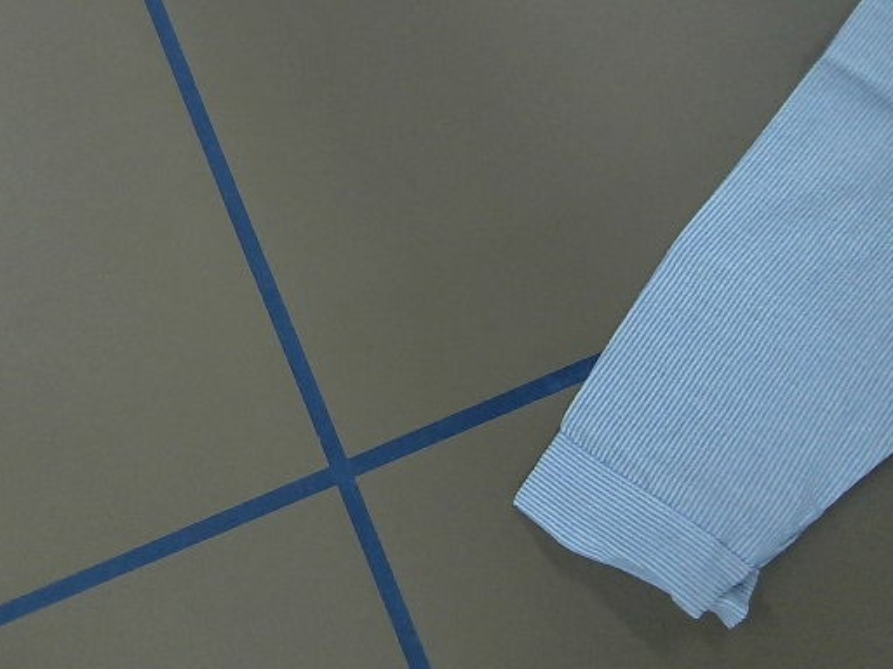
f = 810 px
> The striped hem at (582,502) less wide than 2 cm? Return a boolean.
False
